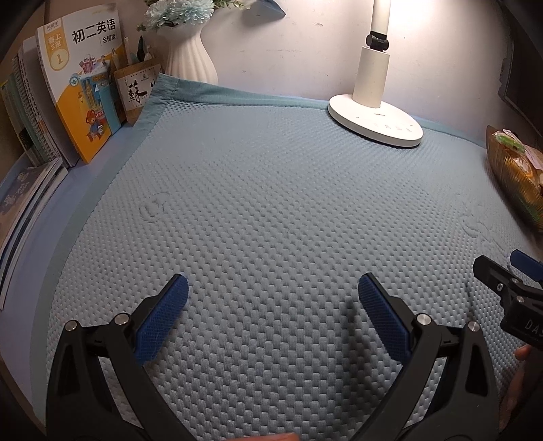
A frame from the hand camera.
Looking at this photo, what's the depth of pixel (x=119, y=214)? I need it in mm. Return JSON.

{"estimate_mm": 159}

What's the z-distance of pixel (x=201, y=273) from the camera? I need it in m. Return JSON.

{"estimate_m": 0.128}

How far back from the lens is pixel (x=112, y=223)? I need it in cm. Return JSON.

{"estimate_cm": 15.3}

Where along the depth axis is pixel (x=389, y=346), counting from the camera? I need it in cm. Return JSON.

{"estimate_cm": 6.6}

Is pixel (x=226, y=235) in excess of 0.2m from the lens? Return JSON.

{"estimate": false}

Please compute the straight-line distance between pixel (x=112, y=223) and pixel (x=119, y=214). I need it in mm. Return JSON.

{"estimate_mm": 11}

